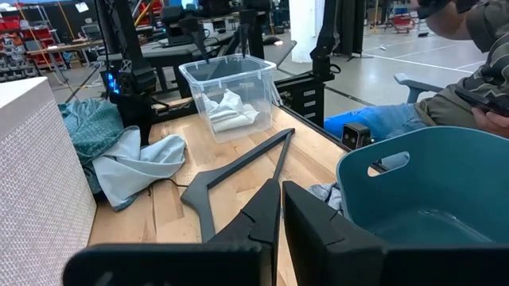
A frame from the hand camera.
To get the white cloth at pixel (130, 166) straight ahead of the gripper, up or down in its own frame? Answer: Down.
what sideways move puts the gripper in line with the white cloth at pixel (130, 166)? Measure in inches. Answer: 9.1 in left.
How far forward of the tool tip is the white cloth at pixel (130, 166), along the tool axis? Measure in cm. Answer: 31.0 cm.
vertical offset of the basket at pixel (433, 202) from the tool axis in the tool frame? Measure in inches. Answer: 5.5 in down.
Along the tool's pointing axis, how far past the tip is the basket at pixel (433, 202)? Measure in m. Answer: 0.208 m.
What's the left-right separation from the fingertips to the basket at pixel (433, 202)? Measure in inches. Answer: 9.2 in right.
